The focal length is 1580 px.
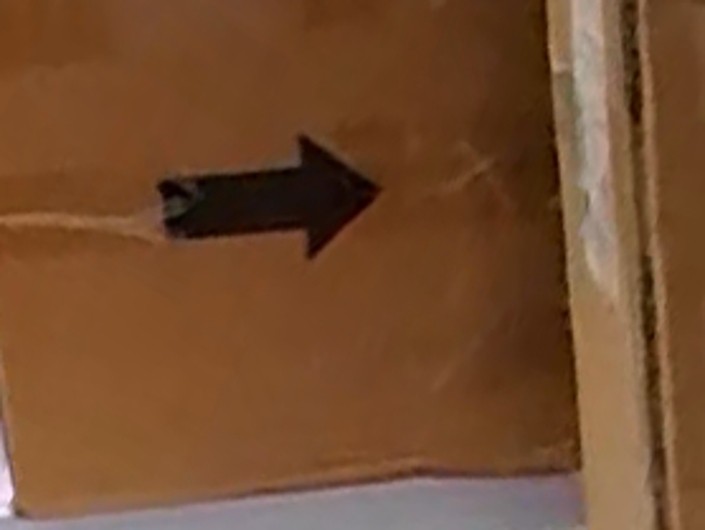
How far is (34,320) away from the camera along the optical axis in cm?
80.5

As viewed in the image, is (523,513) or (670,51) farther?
(523,513)

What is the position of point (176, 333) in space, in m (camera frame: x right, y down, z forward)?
(-0.090, 0.035, 0.808)

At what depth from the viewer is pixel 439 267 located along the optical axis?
80.3 centimetres

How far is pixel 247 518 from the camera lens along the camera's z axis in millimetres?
857

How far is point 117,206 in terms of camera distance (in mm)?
741

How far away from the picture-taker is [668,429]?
0.549 meters

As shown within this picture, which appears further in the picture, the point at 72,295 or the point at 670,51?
the point at 72,295

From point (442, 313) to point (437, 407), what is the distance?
0.053m

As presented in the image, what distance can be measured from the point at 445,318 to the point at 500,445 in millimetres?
74

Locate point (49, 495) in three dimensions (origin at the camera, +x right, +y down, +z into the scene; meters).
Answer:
(-0.161, 0.123, 0.830)

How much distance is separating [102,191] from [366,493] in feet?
0.759

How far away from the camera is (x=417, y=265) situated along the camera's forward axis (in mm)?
807

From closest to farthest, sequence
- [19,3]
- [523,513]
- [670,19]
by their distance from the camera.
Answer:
1. [670,19]
2. [19,3]
3. [523,513]

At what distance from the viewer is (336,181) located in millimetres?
791

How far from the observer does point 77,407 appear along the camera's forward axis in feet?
2.698

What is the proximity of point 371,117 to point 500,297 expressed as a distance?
117mm

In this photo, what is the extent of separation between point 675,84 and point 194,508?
391 mm

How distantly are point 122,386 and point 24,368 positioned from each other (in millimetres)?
54

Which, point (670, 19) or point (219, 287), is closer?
point (670, 19)

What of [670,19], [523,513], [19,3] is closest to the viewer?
[670,19]

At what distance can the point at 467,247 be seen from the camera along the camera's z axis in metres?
0.796

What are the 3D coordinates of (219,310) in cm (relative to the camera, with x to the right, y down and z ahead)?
(-6.8, 2.3, 80.3)
